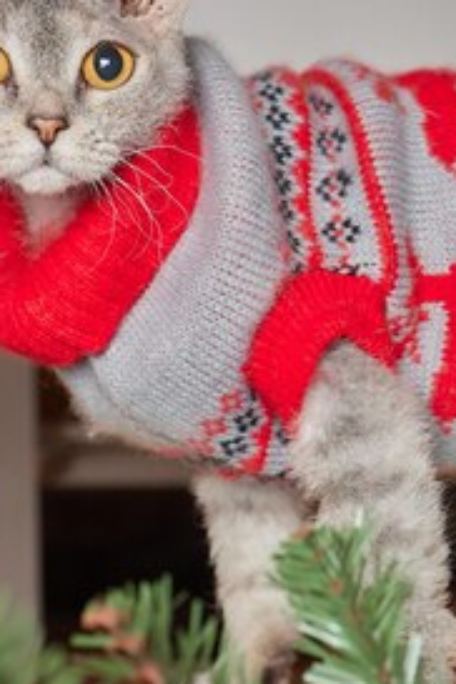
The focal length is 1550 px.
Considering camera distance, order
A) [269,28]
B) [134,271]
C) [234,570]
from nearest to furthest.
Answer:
[134,271]
[234,570]
[269,28]

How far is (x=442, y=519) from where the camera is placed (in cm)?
77

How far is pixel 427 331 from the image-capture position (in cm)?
79

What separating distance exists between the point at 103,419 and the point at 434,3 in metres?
0.82

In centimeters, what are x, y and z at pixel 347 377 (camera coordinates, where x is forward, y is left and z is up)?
(76, -6, -2)

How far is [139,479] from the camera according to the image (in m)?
2.20

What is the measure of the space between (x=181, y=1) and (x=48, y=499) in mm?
1434

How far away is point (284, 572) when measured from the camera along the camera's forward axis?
378mm

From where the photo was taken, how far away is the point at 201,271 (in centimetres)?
73

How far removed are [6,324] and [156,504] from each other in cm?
154

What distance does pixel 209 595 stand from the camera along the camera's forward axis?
3.41 feet

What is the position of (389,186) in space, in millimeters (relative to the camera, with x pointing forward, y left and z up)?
(783, -82, 79)

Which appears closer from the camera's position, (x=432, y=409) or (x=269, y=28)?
(x=432, y=409)

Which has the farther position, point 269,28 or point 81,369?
point 269,28

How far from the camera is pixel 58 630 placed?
77.2 inches

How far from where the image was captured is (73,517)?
7.11 feet

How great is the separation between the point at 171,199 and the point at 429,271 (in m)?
0.14

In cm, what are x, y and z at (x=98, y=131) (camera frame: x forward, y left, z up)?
(73, 6, 10)

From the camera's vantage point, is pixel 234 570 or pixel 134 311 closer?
pixel 134 311

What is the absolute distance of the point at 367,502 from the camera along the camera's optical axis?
2.48ft

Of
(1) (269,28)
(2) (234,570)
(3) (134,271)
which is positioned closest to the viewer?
(3) (134,271)

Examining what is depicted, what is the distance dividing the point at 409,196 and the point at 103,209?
16cm

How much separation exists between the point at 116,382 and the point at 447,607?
20 centimetres
